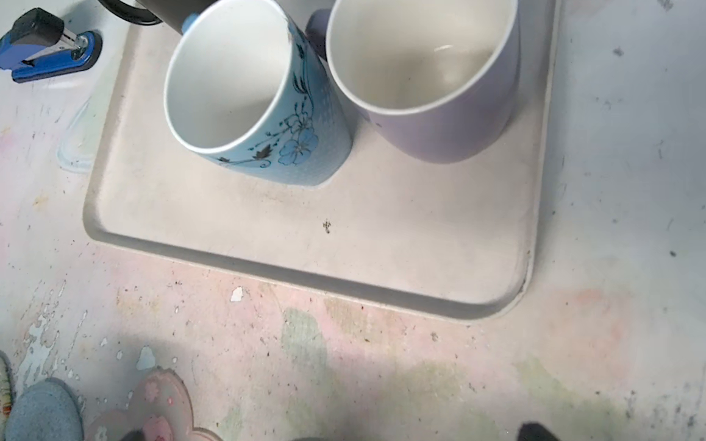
* **the surface at (x=512, y=366) distance from viewpoint (cm):** 22.8
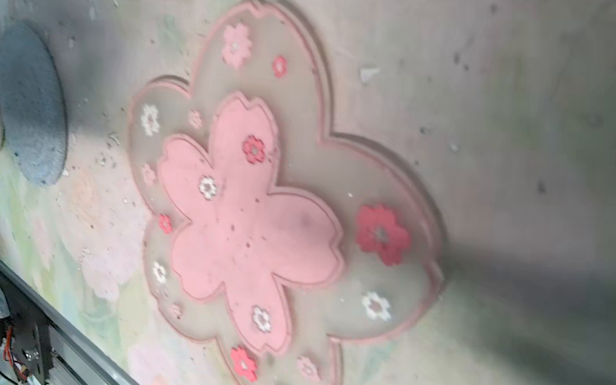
* **the surface at (x=375, y=186) distance from viewpoint (cm):** 12.5
